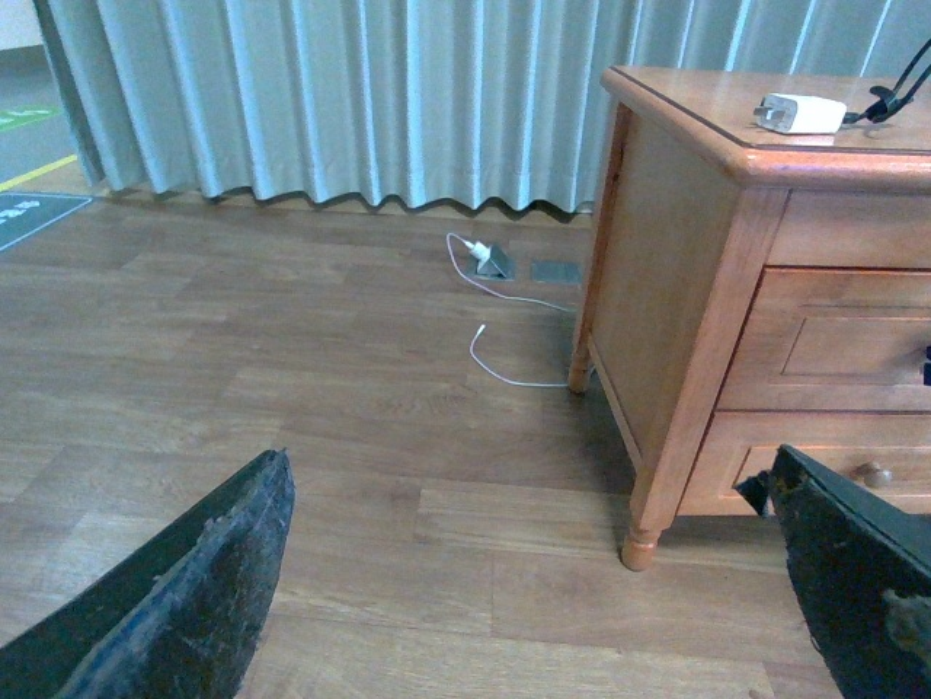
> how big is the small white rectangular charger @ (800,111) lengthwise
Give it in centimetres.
6.4 cm
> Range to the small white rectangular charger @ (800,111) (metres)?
0.422 m
